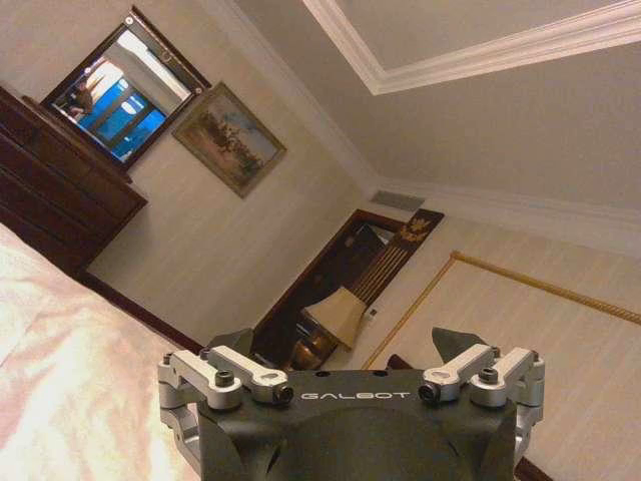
I'd like to know which is nearer the camera: the spot at (159, 117) or the spot at (555, 223).
Comparing the spot at (159, 117) and the spot at (555, 223), the smaller distance from the camera belongs to the spot at (555, 223).

is the spot at (429, 230) further away than 1.2 m from cam
yes

Which one's nearer, the spot at (122, 63) or the spot at (584, 377)?
Of the spot at (584, 377) and the spot at (122, 63), the one nearer the lens is the spot at (584, 377).

the depth at the spot at (497, 141)? No need to be exact.
The spot at (497, 141) sits 2.2 m from the camera.

